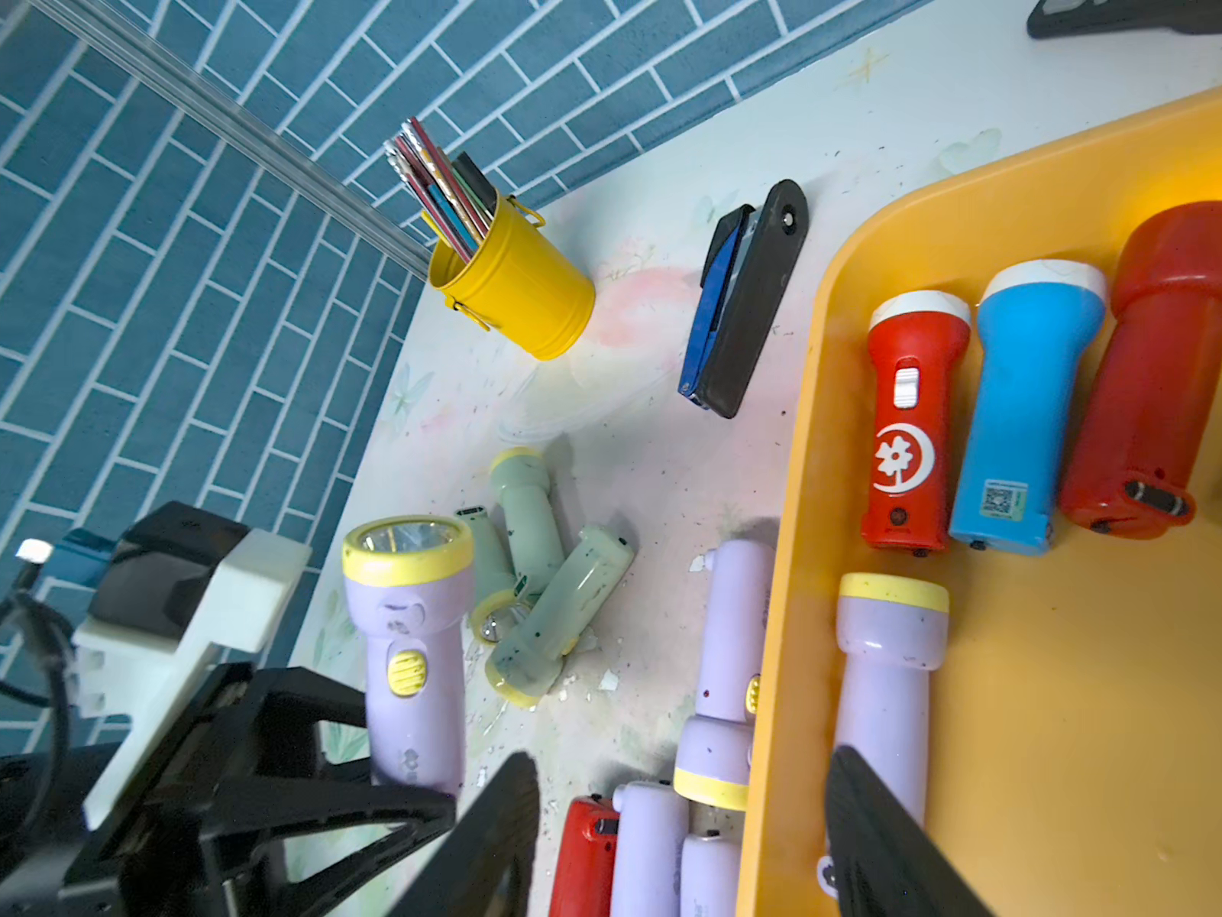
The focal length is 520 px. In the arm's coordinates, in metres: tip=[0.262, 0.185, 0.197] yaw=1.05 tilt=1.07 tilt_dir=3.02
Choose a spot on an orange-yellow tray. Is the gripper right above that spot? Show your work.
Orange-yellow tray: at (1162, 711)
Where the gripper would land: (893, 766)
Error right in the picture ≈ 0.090 m
Error up in the picture ≈ 0.018 m
Picture right, in the arm's axes = (cos(yaw), sin(yaw)) = (cos(1.05), sin(1.05)) = (0.498, 0.867)
Picture up, in the arm's axes = (-sin(yaw), cos(yaw)) = (-0.867, 0.498)
Move = error right × picture right + error up × picture up = 0.090 × (0.498, 0.867) + 0.018 × (-0.867, 0.498) = (0.029, 0.087) m
New position = tip + move = (0.262, 0.185) + (0.029, 0.087) = (0.291, 0.272) m
Distance to move = √(0.029² + 0.087²) = 0.092 m
Lined up (within 0.02 m)? 0.092 ≥ 0.02, so no
